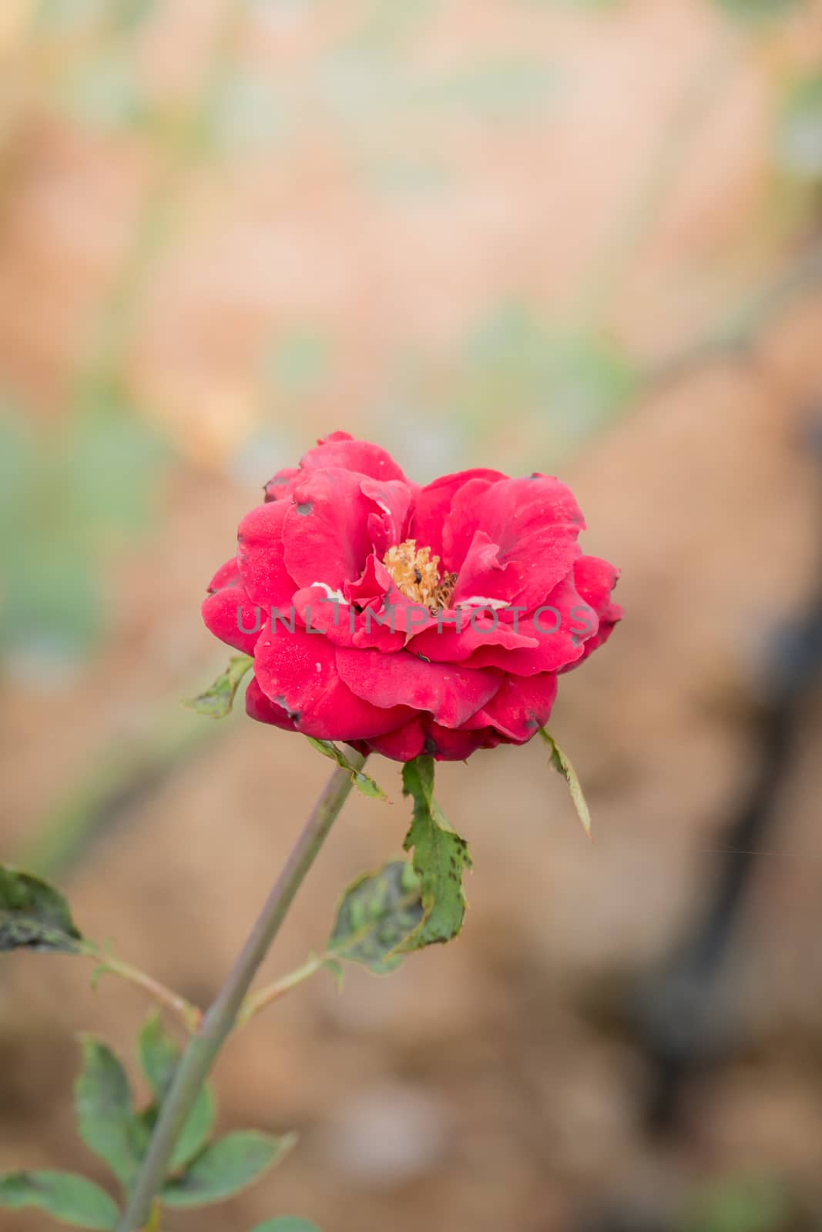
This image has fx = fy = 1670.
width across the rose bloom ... 7.5 centimetres
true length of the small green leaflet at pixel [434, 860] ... 3.4 centimetres
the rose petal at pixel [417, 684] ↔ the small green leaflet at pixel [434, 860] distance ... 3.5 centimetres
